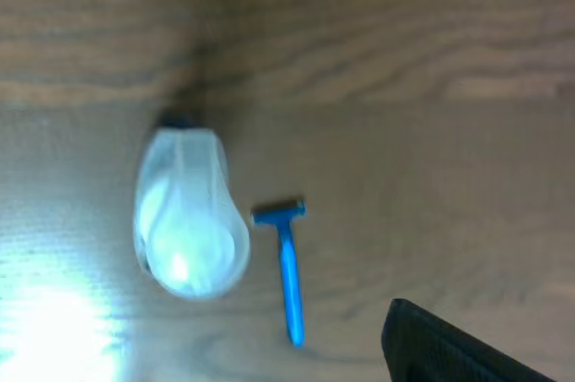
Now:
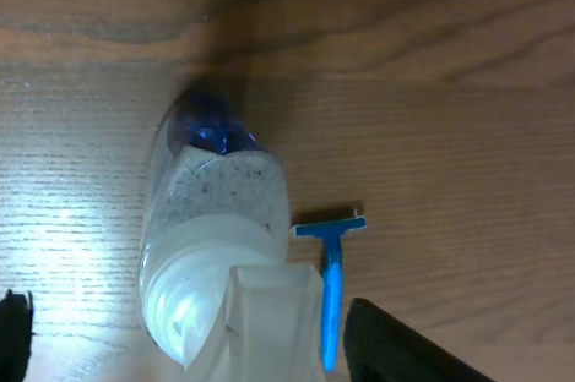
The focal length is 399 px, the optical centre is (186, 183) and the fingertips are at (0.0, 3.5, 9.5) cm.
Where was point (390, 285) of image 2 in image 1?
[336, 264]
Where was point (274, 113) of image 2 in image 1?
[226, 130]
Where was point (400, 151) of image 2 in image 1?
[323, 153]
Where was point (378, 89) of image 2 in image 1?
[298, 109]
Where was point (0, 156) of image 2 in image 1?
[23, 177]
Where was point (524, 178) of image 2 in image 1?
[420, 168]
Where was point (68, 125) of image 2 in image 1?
[74, 150]
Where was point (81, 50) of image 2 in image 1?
[83, 94]
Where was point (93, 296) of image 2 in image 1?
[98, 291]
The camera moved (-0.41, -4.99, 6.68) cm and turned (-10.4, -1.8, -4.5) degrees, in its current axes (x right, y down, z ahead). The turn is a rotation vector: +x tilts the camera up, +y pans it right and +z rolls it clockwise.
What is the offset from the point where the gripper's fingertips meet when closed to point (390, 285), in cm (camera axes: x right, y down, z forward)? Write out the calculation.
Match in image 1: (336, 264)
Lens distortion: small
Corrected for the turn = (336, 264) rotated by (10.4, 1.8, 4.5) degrees = (343, 203)
Parallax in y = 203 − 285 = -82 px
Pixels from centre = 203 − 183 = 20 px
Depth = (focal length × move down − pixels from centre × move ahead) ÷ parallax = (399 × (-4.99) − 20 × 6.68) ÷ (-82) = (-1991.01 − 133.6) ÷ (-82) = -2124.61 ÷ (-82) = 25.9 cm
Right of the camera ≈ 13.4 cm
Down from the camera ≈ 6.7 cm
Offset = (right, down, depth) − fingertips = (13.4, 6.7, 25.9) − (0.0, 3.5, 9.5) = (13.4, 3.2, 16.4) cm
Is that point where the fingertips would close? no
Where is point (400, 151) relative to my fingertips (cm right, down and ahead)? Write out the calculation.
Match in image 1: (323, 153)
Lens distortion: small
Corrected for the turn = (323, 153) rotated by (10.4, 1.8, 4.5) degrees = (346, 90)
Parallax in y = 90 − 151 = -61 px
Pixels from centre = 90 − 183 = -93 px
Depth = (focal length × move down − pixels from centre × move ahead) ÷ parallax = (399 × (-4.99) − (-93) × 6.68) ÷ (-61) = (-1991.01 − (-621.24)) ÷ (-61) = -1369.77 ÷ (-61) = 22.5 cm
Right of the camera = (x − centre x) × depth ÷ focal length = (400 − 186) × 22.5 ÷ 399 = 12.1 cm
Down from the camera = (y − centre y) × depth ÷ focal length = (151 − 183) × 22.5 ÷ 399 = -1.8 cm
Offset = (right, down, depth) − fingertips = (12.1, -1.8, 22.5) − (0.0, 3.5, 9.5) = (12.1, -5.3, 13.0) cm
Is that point where the fingertips would close? no
